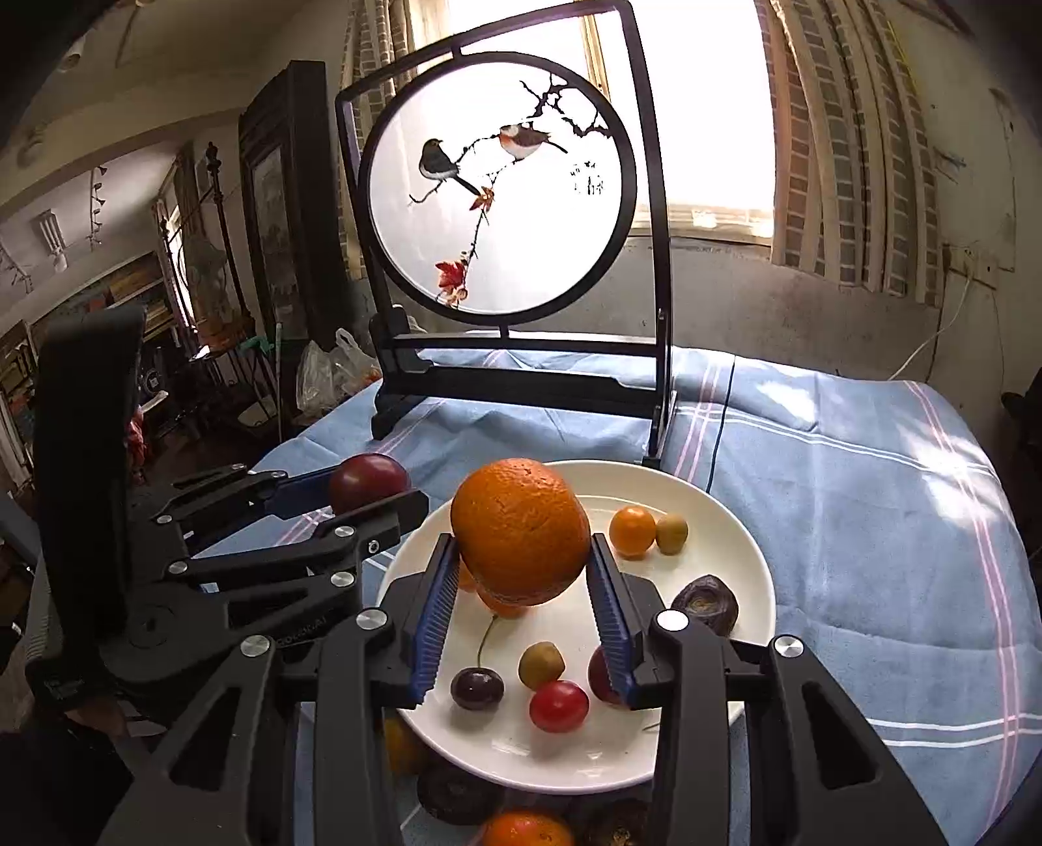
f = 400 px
Which would a tape measure from the camera show a bigger reading for, the cherry tomato at [559, 706] or the large orange at [519, 521]? Answer: the cherry tomato
If you ran a tape measure from the lens to each object, which of the large orange at [519, 521] or the cherry tomato at [559, 706] would give the smaller reading? Answer: the large orange
